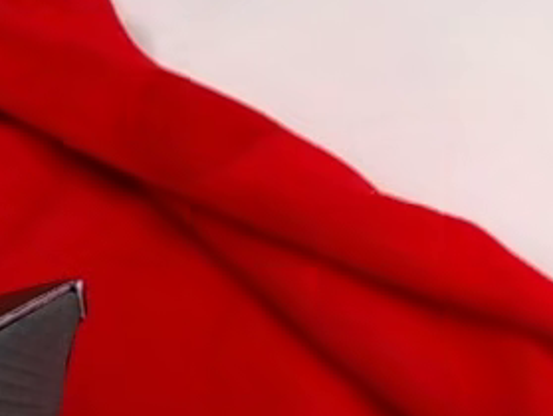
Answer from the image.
what is distance of the spot at [242, 137] to the camera
Reply in plain English.
Estimated at 18.6 cm.

I'd like the distance from the camera to the spot at [244, 395]. Reply in plain English.
The spot at [244, 395] sits about 15.1 cm away.

Check whether the distance from the camera to the spot at [242, 405] exceeds 7 cm. Yes or no?
Yes

Looking at this photo, what's the depth of the spot at [262, 143]? Reply in plain English.
18.3 cm or so.

How far is the spot at [292, 214] to the spot at [262, 143]? Reply in plain English.
Close to 2.2 cm.

Find the distance between the spot at [36, 115] and the camera. Reply in plain English.
Roughly 20.9 cm from the viewpoint.

Please estimate how far the spot at [270, 232] lies from the spot at [244, 395]. Reply in plain English.
They're about 3.9 cm apart.

